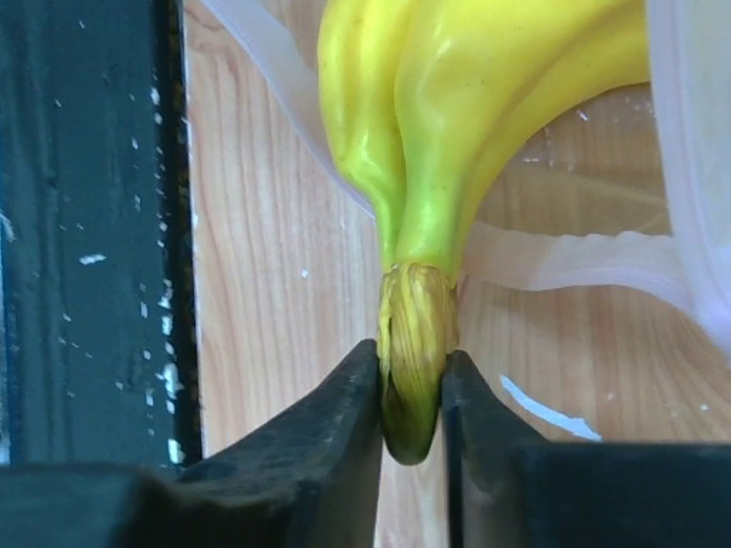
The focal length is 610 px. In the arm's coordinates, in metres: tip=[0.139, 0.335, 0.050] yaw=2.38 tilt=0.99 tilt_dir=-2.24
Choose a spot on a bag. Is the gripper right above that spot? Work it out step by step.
Bag: at (690, 190)
Spot straight below the gripper: (413, 360)
Error right in the picture ≈ 0.053 m
Error up in the picture ≈ 0.026 m
Picture right, in the arm's axes = (cos(yaw), sin(yaw)) = (cos(2.38), sin(2.38)) = (-0.724, 0.690)
Picture up, in the arm's axes = (-sin(yaw), cos(yaw)) = (-0.690, -0.724)
Move = error right * picture right + error up * picture up = 0.053 * (-0.724, 0.690) + 0.026 * (-0.690, -0.724) = (-0.056, 0.018) m
New position = tip + move = (0.139, 0.335) + (-0.056, 0.018) = (0.083, 0.353) m
Distance to move = sqrt((-0.056)^2 + 0.018^2) = 0.059 m
Lined up (within 0.02 m)? 0.059 >= 0.02, so no
